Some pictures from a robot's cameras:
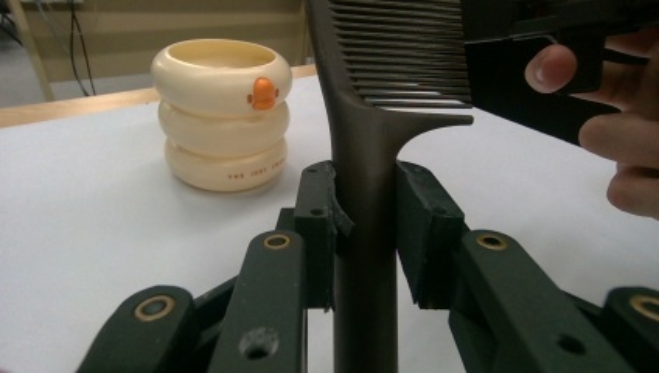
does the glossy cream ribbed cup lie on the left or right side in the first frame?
Left.
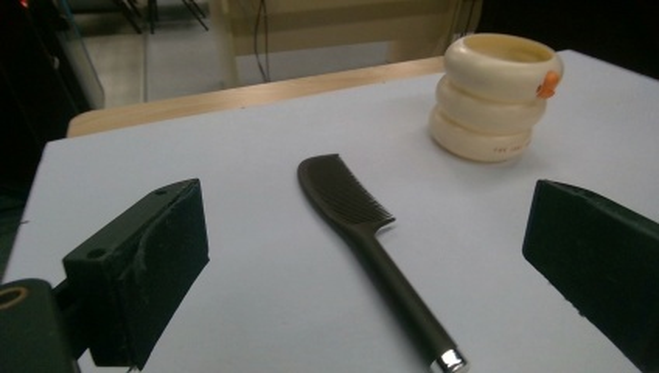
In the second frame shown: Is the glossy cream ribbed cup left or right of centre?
Right.
